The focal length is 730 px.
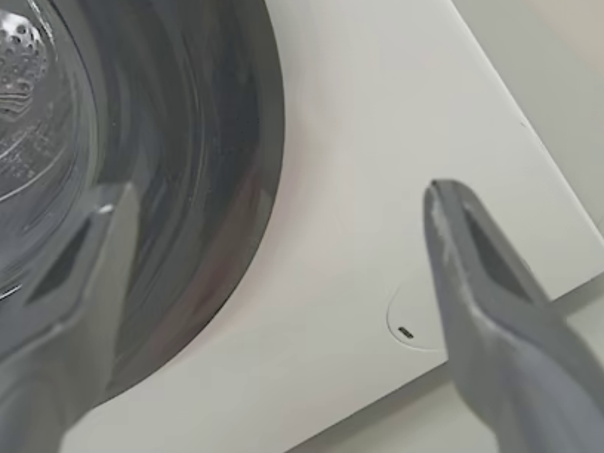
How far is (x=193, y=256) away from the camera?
0.454 m

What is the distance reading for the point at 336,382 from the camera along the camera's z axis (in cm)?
58.7

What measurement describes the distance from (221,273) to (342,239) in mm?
86

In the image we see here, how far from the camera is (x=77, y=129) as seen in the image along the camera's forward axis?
43.3 centimetres

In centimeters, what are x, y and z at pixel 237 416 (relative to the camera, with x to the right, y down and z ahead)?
(-5.2, 15.1, 59.0)

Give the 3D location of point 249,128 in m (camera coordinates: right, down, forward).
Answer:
(-0.030, -0.056, 0.408)

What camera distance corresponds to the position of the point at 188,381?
552 mm

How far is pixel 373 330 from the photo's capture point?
557mm

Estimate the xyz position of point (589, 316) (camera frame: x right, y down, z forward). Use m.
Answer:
(0.234, 0.072, 0.597)

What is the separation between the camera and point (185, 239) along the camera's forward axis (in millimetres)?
448

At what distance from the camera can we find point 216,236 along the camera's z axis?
0.448m

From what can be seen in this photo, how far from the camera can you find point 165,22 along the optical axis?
1.217 ft

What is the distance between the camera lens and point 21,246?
1.504ft
